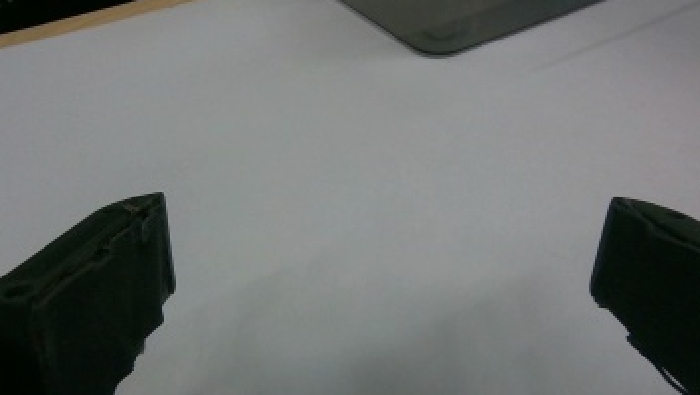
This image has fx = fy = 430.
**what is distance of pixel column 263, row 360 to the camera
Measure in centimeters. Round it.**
Approx. 14 centimeters.

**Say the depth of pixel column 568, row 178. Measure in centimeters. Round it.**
Approx. 19 centimeters.

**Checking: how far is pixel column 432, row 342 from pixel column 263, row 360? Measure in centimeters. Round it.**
Approx. 6 centimeters.

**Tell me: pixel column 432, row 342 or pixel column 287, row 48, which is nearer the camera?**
Pixel column 432, row 342.

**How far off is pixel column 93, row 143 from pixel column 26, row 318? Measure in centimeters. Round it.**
Approx. 21 centimeters.

